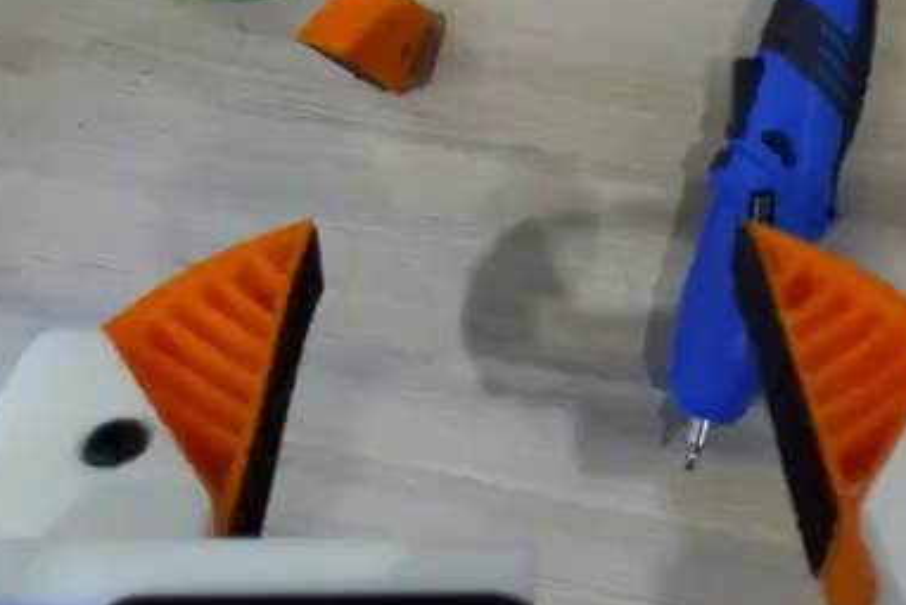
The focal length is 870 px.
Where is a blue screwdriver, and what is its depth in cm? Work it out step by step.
Location: (802, 81)
Edge pixels: (710, 192), (830, 221)
Apparent size = √((830 - 710)² + (221 - 192)²) = 123 px
Real size ≈ 5.0 cm
Distance = focal length × real size / apparent size = 870 × 5.0 / 123 = 35.4 cm
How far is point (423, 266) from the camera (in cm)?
39.9
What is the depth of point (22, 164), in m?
0.416
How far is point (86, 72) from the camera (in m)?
0.414
